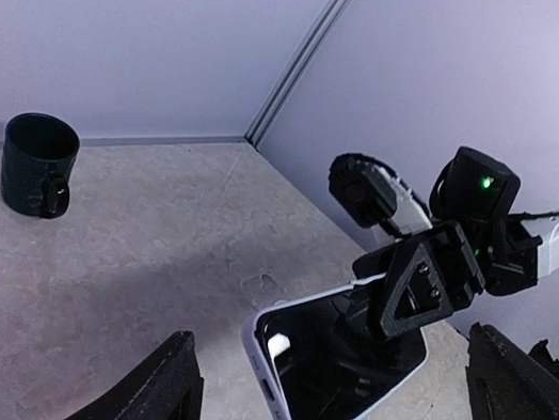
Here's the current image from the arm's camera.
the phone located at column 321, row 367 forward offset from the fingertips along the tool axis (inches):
1.9
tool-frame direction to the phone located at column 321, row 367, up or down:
down
